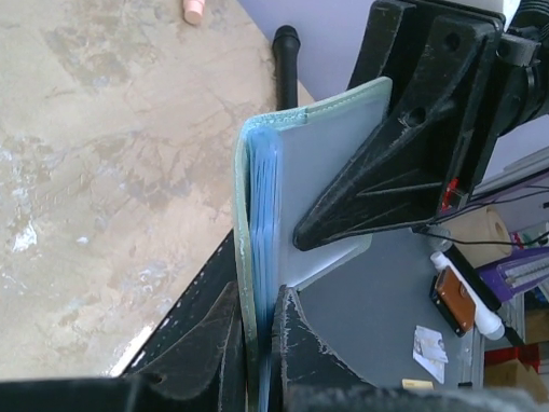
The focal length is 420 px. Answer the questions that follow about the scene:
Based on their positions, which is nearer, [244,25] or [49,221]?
[49,221]

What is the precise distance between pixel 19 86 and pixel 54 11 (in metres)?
0.117

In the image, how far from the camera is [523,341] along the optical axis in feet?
3.377

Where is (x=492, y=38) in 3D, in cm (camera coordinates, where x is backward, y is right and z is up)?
(-17.2, 9.0, 6.9)

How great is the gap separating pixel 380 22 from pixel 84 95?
360mm

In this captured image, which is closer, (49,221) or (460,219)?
(49,221)

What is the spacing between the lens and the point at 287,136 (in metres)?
0.164

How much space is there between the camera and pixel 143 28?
21.99 inches

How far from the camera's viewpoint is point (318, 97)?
820 millimetres

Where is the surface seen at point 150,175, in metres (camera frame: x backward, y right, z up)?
(-0.474, -0.138, 0.034)

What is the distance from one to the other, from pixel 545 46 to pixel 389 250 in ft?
1.829

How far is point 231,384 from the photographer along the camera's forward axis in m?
0.092

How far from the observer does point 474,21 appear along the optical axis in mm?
176

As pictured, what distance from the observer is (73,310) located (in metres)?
0.364

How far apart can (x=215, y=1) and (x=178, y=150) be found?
320mm

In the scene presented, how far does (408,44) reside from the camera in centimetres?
20.6

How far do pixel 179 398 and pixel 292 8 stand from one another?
2.569ft

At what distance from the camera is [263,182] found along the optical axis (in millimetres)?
131

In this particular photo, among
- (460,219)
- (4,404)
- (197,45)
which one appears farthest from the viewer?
(460,219)

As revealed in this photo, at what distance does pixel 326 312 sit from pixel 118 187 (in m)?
0.315

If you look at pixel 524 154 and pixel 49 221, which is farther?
pixel 524 154

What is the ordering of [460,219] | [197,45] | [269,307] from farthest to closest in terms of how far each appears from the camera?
[460,219] > [197,45] > [269,307]

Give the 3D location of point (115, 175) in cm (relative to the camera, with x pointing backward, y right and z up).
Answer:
(-44.5, -16.6, 3.2)
